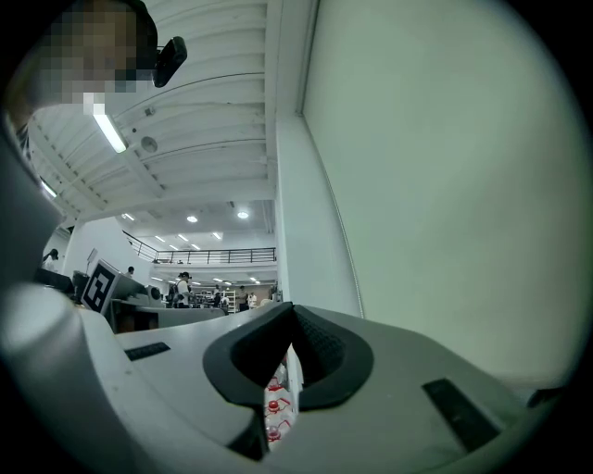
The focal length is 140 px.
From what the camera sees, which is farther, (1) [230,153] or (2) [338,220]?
(1) [230,153]

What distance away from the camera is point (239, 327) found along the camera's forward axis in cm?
6.9

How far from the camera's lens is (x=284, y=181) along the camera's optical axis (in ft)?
1.843

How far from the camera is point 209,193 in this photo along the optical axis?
1704 mm

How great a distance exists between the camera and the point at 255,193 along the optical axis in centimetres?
177.6

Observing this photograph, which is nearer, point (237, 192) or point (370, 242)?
point (370, 242)

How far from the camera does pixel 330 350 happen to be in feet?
0.212

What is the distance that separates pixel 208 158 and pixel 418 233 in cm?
197.1

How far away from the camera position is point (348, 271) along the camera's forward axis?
16.74 inches

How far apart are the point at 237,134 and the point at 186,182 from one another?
108.7cm

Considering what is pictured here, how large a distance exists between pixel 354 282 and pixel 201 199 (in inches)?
83.77

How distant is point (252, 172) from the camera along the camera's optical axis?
172.0 cm

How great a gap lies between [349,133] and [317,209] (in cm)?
27.9

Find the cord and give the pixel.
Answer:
(346, 245)

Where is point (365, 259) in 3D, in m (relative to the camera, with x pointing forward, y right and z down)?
(0.355, 0.196, 0.064)

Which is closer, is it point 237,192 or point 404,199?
point 404,199

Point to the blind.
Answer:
(445,186)

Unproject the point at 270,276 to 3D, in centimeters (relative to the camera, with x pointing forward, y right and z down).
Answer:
(307.4, -53.4, 90.9)

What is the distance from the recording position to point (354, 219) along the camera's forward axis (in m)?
0.400
